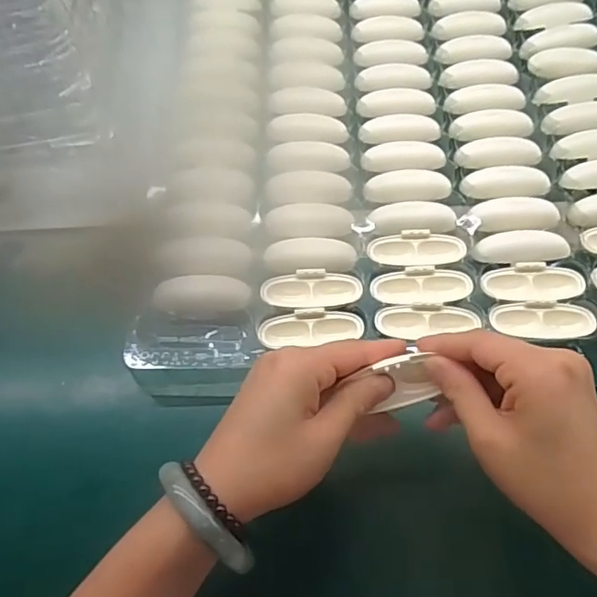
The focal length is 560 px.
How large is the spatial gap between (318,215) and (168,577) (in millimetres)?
258

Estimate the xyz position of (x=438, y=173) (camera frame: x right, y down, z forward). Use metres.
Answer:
(0.108, -0.096, 0.429)

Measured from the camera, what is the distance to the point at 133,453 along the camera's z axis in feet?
1.254

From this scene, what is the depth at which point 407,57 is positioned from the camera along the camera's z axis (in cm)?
49.9

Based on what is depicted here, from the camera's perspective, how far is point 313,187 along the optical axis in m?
0.428

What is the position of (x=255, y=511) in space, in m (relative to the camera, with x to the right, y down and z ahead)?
(-0.020, 0.099, 0.259)

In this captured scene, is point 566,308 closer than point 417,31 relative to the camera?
Yes

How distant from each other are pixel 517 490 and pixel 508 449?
0.065 ft

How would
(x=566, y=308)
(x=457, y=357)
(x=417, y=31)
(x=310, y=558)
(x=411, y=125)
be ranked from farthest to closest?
(x=417, y=31) > (x=411, y=125) > (x=566, y=308) > (x=310, y=558) > (x=457, y=357)

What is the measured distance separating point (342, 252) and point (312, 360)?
5.55 inches

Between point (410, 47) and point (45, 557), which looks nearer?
point (45, 557)

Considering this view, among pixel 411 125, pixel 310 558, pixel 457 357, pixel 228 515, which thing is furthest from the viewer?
pixel 411 125

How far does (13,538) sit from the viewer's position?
0.382m

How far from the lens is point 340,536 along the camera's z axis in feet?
1.055

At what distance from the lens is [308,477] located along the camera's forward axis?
0.271 meters

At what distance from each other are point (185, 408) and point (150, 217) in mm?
140

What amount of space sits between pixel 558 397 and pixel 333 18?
0.424 metres

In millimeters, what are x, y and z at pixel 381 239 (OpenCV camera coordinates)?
(60, -43, 404)

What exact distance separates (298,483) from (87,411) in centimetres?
18.3

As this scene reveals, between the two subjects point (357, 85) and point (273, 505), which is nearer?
point (273, 505)

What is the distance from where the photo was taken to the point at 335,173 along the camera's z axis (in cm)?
43.6

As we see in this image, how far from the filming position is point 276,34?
0.502m

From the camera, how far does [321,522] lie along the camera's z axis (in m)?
0.319
